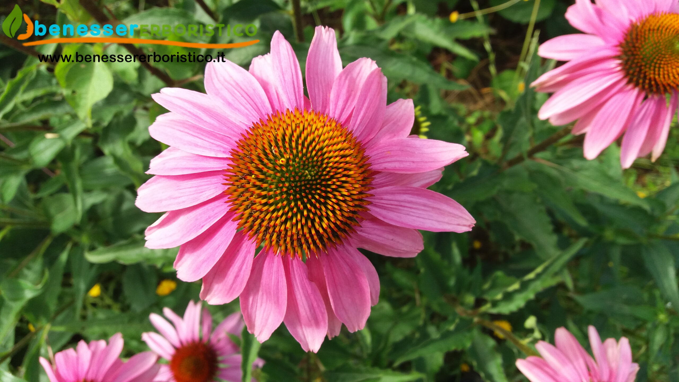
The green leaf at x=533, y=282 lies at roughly 19.5 centimeters from the camera.
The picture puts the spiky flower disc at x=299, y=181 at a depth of 13.6 centimeters.
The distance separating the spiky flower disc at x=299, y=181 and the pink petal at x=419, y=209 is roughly 3.7 centimeters.
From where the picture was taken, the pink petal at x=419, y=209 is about 12.7 centimeters away.
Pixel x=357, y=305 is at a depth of 13.4 centimeters.
